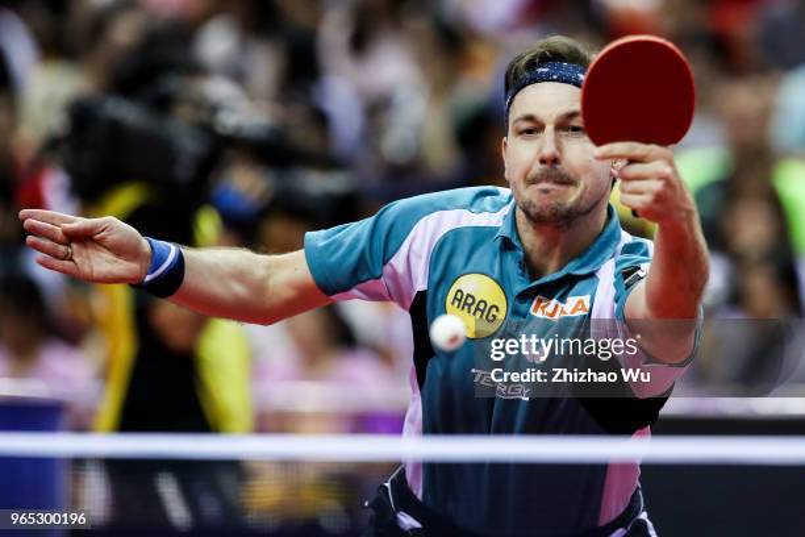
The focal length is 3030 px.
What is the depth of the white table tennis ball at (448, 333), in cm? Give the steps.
Endpoints: (429, 333), (466, 333)
Physical size ≈ 9.3 cm
Size in pixels = 466 - 429 = 37 px
Distance from the camera = focal length × physical size / size in pixels = 3030 × 9.3 / 37 = 761.6 cm
